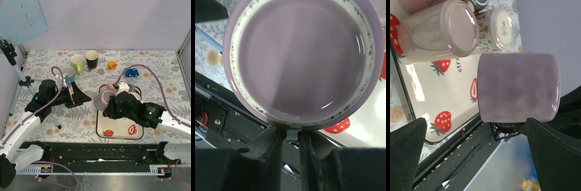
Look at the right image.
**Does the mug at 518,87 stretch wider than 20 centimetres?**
No.

